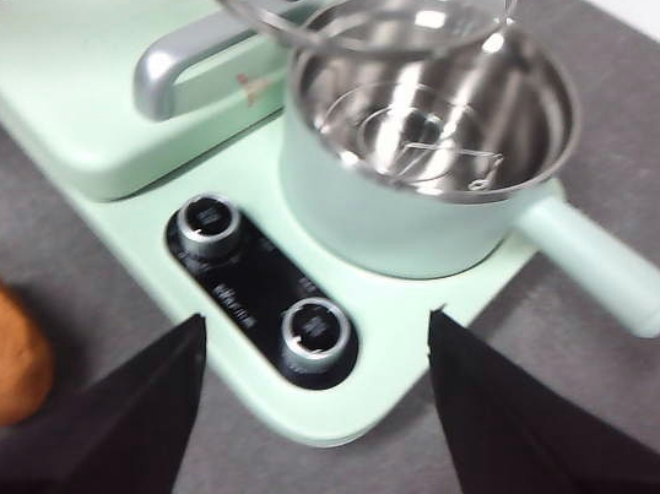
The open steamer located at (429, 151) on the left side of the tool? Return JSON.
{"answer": false}
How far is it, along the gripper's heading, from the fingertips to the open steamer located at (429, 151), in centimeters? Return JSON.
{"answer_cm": 23.7}
